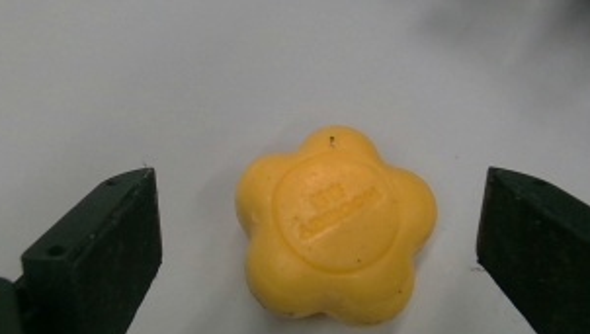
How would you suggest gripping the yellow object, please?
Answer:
Close the jaws gently and evenly on its opposite sides so that it doesn't slip or turn.
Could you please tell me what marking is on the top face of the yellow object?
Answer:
Faint molded lettering inside a circle
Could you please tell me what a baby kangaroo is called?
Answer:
A joey
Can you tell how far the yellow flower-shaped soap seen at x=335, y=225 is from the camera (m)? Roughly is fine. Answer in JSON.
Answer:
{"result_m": 0.13}
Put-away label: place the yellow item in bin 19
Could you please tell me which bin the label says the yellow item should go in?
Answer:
Bin 19
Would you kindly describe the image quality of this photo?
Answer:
The photo is slightly soft and grainy, with fairly dim lighting.
